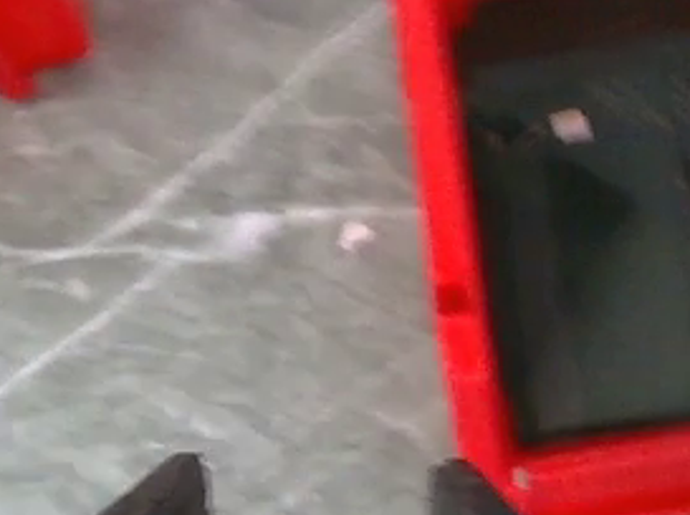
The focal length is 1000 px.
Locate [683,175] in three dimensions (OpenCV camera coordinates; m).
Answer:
(0.096, -0.023, 0.285)

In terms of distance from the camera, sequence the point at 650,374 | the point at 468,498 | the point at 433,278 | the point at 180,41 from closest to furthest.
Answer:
the point at 468,498 → the point at 433,278 → the point at 650,374 → the point at 180,41

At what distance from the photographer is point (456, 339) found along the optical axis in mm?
213

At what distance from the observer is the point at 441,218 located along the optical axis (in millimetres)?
220

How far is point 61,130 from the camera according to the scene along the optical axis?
0.32 m

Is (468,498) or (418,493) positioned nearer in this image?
(468,498)

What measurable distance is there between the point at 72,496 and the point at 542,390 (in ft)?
0.46

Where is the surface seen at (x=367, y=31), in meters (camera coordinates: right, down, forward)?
(0.007, -0.070, 0.320)

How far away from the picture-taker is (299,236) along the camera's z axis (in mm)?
305

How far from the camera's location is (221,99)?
31.9 centimetres

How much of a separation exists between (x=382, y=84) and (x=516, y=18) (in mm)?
45

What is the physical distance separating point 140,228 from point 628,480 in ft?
0.54

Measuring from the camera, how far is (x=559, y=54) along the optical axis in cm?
29.9

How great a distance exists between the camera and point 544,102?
29.4cm

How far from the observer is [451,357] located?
213mm

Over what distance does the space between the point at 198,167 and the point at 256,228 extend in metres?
0.03

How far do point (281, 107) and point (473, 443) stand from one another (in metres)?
0.14

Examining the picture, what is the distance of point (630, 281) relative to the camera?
0.28 metres

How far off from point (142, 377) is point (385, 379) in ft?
0.24

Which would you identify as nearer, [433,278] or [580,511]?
[433,278]

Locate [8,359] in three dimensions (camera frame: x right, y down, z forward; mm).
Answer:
(-103, 32, 305)

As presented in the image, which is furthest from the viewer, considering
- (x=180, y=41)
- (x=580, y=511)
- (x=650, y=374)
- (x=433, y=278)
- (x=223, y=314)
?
(x=180, y=41)

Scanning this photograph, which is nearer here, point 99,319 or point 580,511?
point 580,511
